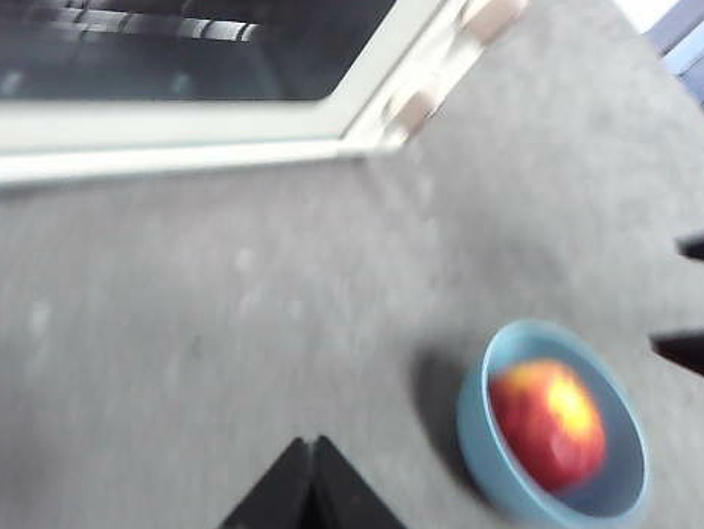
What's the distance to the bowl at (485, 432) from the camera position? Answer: About 380 millimetres
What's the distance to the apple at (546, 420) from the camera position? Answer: About 386 millimetres
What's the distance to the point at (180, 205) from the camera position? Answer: About 419 millimetres
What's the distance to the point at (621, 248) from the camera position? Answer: About 671 millimetres
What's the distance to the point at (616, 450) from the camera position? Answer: About 432 millimetres
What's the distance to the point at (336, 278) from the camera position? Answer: About 455 millimetres
